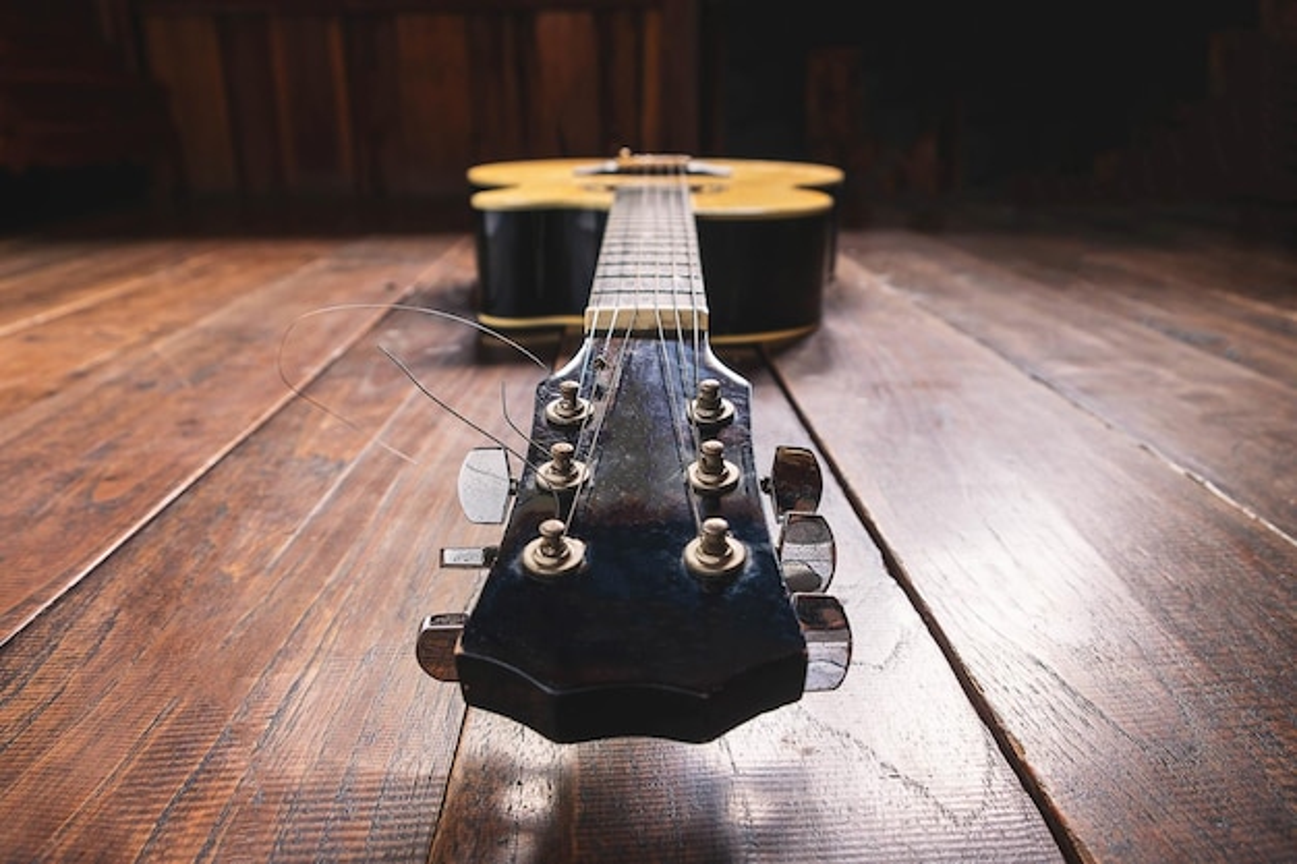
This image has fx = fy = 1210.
depth check: the fretboard vs the guitar body, which is farther the guitar body
For this image, determine the depth of the acoustic guitar near (645, 485). I need it in cm. 52.5 cm
